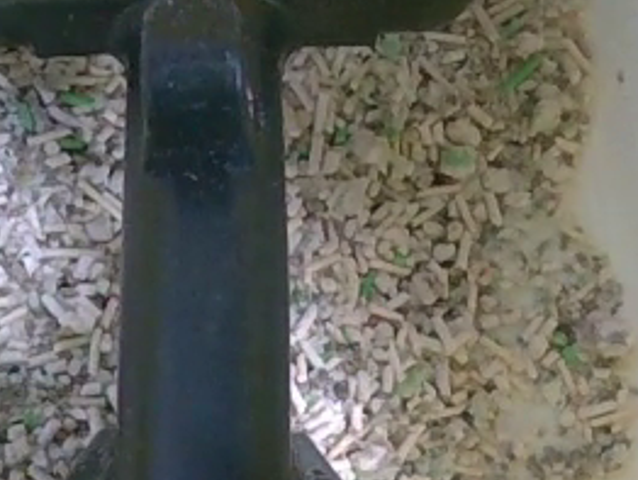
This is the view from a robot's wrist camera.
In this picture, how far from the camera is the black litter scoop @ column 198, row 283? Give it in inches. Leave out the unit. Answer: 4.8
depth of point column 614, row 171
Give it in inches. Leave out the unit. Answer: 7.1
Now determine: point column 273, row 315 or point column 502, row 74, which is farther from the camera? Answer: point column 502, row 74
What depth would a depth sensor at the camera report for point column 597, row 434? Give it in inches. Leave out the unit. Answer: 7.1
From this vantage point, how far off is point column 439, row 425? Give it in inches. Leave out the unit. Answer: 6.9
Where along the depth axis is point column 422, row 400, counting from the camera? Give it in inches. Leave out the unit. Answer: 6.8
Could you estimate how far point column 459, row 120 is from the camera? Give it in inches. Leave out the unit. Answer: 7.0
